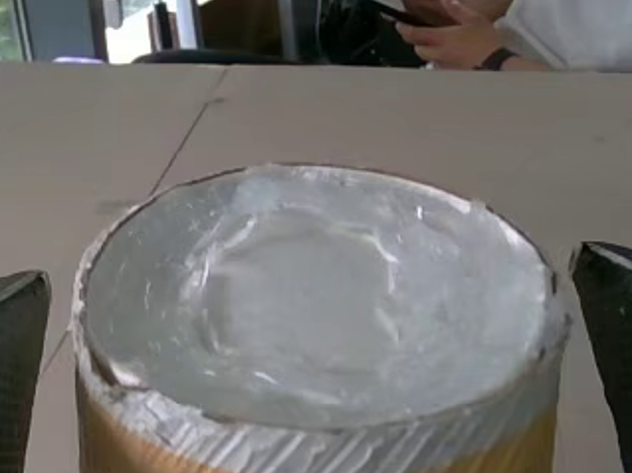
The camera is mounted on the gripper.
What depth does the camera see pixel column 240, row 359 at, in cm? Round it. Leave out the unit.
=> 8
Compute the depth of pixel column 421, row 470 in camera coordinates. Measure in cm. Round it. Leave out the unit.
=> 7
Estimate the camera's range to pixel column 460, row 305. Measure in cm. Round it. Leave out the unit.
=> 9
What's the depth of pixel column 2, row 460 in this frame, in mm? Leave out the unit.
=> 80
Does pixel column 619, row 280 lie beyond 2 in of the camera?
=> Yep.
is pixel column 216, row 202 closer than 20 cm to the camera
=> Yep.
